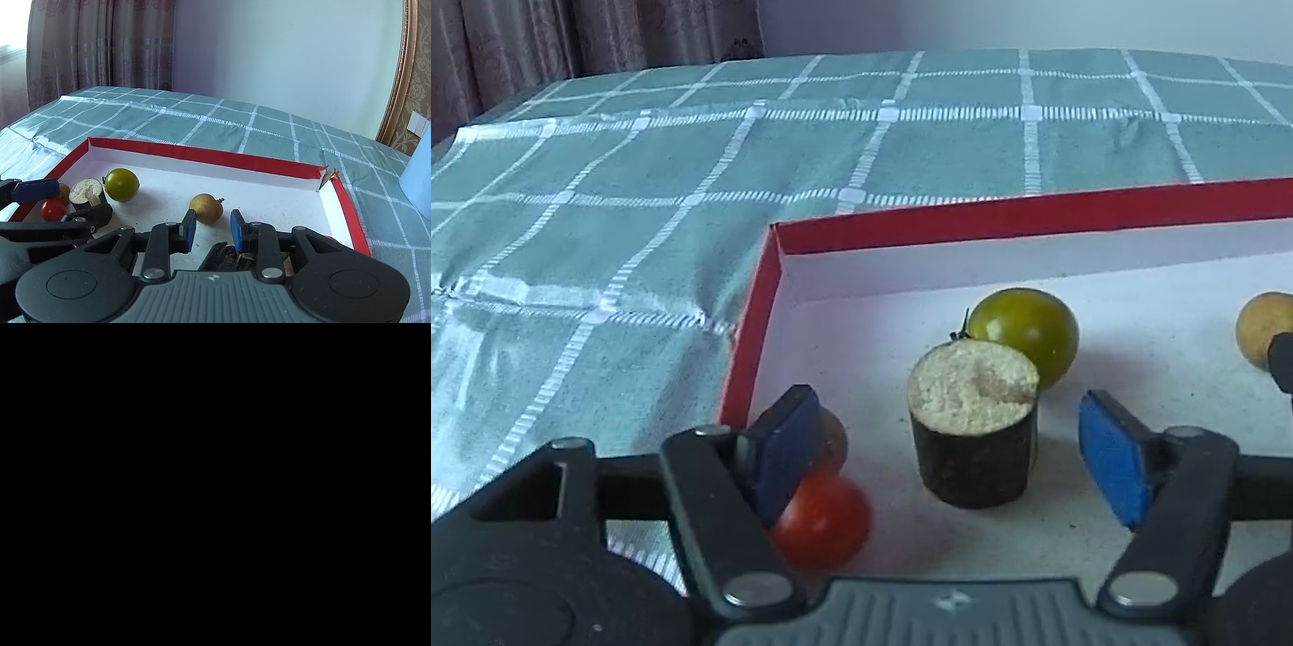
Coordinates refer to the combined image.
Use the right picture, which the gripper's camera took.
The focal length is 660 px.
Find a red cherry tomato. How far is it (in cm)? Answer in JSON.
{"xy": [823, 522], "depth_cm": 14.4}
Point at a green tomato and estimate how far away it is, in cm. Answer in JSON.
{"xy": [1026, 324], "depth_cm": 19.1}
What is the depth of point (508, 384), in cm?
20.8
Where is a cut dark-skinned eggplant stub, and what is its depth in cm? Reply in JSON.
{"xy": [975, 427], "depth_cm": 15.2}
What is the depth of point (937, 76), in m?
0.488
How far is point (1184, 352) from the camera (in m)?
0.216
